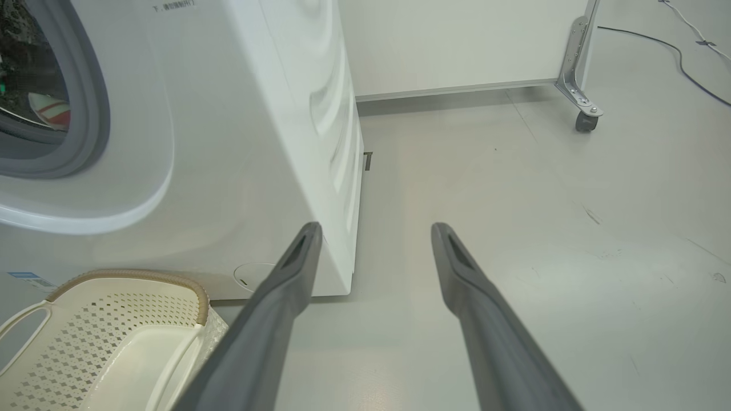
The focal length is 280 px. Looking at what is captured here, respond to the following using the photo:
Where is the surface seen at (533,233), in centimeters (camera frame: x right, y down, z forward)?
(30.0, 5.3, 49.4)

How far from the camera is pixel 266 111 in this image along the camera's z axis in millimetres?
210

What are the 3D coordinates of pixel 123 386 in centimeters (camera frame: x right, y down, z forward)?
(-34.9, 26.7, 39.1)

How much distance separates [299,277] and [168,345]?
0.493 meters

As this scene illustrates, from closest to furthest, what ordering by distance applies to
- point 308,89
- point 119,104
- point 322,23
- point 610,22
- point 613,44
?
point 119,104
point 308,89
point 322,23
point 613,44
point 610,22

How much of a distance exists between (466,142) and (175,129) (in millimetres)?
639

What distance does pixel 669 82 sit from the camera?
0.772 m

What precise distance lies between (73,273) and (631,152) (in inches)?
41.80

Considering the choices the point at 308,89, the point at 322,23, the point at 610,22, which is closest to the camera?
the point at 308,89

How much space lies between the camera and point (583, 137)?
0.659m

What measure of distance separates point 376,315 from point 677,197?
599 mm

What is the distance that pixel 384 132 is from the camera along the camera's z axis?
78.4 cm

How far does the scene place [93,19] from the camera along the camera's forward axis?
7.10 inches

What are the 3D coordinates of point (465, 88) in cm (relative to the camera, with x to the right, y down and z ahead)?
(27.9, -31.4, 76.8)

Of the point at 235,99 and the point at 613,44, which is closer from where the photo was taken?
the point at 235,99

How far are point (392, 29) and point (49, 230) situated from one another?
72.5 centimetres

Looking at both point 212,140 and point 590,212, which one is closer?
point 212,140

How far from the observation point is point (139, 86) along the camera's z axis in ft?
0.700

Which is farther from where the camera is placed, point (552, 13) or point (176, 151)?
point (552, 13)

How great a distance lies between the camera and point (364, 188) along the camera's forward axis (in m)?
0.634

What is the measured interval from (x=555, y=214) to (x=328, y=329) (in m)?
0.451

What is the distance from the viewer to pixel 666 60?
86.6 centimetres

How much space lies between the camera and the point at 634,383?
1.045ft
